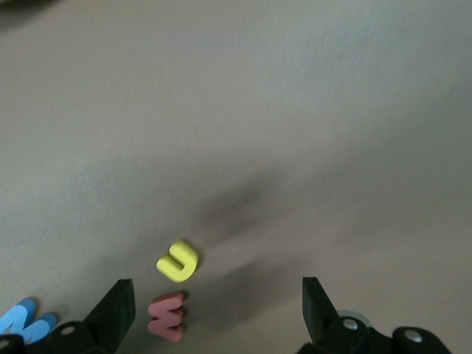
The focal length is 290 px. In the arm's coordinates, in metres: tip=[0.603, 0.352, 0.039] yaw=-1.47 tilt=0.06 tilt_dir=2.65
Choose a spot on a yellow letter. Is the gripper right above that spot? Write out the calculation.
Yellow letter: at (178, 260)
Spot straight below the gripper: (224, 251)
Error right in the image ≈ -0.034 m
Error up in the image ≈ -0.007 m
Image right, in the arm's axes = (cos(yaw), sin(yaw)) = (cos(-1.47), sin(-1.47)) = (0.101, -0.995)
Image up, in the arm's axes = (-sin(yaw), cos(yaw)) = (0.995, 0.101)
Move = error right × image right + error up × image up = -0.034 × (0.101, -0.995) + (-0.007) × (0.995, 0.101) = (-0.010, 0.033) m
Target = tip + move = (0.603, 0.352) + (-0.010, 0.033) = (0.593, 0.385) m
Length of the move = √((-0.010)² + 0.033²) = 0.034 m
Lined up (within 0.02 m)? 0.034 ≥ 0.02, so no
